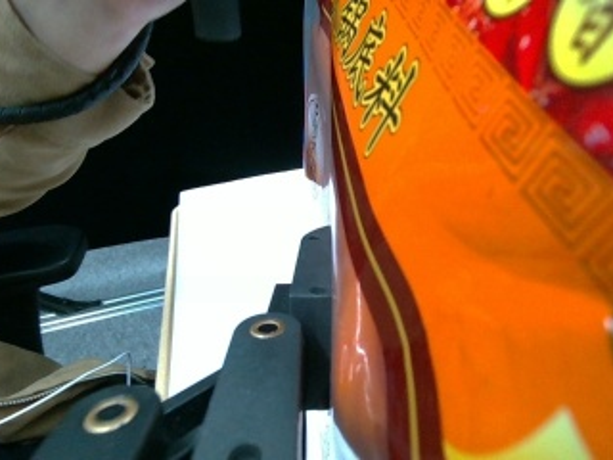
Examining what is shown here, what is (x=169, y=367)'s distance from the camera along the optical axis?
0.31 metres

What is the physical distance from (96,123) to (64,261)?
173mm

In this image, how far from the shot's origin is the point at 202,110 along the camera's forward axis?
3.952ft

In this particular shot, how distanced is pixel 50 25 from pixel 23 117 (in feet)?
0.23

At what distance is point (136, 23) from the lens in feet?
0.83

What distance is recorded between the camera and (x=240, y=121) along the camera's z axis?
120.8cm

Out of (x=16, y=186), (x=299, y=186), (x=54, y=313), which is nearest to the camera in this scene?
(x=16, y=186)

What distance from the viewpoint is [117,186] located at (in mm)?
1381

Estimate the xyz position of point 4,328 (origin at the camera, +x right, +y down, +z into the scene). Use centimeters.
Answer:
(-29.9, 9.9, 44.2)

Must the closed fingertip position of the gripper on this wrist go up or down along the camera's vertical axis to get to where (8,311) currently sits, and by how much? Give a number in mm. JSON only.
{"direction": "down", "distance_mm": 72}

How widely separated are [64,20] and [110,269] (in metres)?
1.40

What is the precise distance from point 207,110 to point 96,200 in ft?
1.67

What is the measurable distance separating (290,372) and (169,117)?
4.157 ft

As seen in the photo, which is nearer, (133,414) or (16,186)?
(133,414)

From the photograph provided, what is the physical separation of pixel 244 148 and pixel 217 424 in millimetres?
1234

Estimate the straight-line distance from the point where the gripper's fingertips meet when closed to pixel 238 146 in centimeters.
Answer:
118.9

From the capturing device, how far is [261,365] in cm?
7.6

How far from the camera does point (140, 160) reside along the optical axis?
1.32 m

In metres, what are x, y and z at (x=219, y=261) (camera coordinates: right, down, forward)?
(-0.082, 0.030, 0.405)

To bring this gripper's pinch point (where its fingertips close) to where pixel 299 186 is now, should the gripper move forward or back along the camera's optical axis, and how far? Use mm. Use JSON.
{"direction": "forward", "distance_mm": 399}

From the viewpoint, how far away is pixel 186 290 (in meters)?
0.38

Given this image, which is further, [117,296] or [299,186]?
[117,296]

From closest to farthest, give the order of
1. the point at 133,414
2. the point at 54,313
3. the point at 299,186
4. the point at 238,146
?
the point at 133,414, the point at 299,186, the point at 238,146, the point at 54,313

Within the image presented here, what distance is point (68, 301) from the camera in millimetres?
1358

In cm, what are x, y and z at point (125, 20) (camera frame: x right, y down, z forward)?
(-10.3, -12.1, 24.9)

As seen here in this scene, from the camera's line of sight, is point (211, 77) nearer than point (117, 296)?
Yes

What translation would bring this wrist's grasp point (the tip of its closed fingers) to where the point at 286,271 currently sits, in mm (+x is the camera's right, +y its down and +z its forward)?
(-37, 29, 270)
